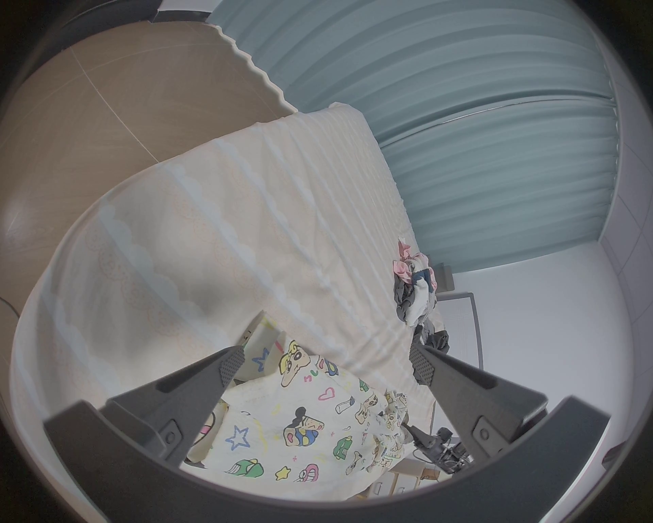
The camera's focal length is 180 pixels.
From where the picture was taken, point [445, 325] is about 1571 mm away.
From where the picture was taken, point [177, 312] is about 110 mm away.
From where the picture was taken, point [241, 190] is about 182 mm away.
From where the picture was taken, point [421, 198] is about 1324 mm away.
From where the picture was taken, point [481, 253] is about 1541 mm away.
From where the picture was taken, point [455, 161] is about 995 mm away.
